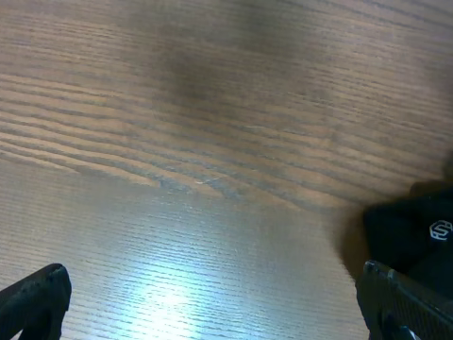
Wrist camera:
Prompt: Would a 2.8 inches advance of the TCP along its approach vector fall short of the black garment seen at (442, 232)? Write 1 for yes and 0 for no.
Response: 1

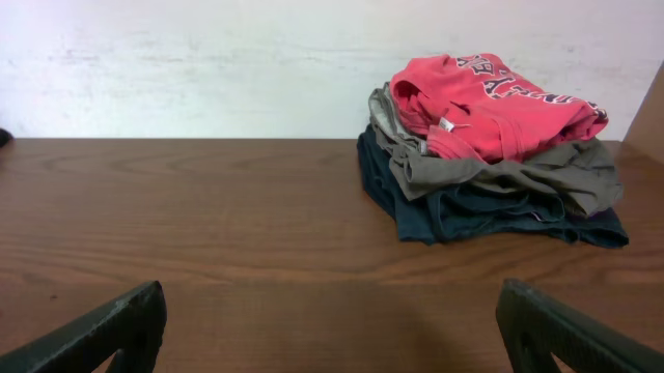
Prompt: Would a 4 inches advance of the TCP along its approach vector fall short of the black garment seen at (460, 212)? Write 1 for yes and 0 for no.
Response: 1

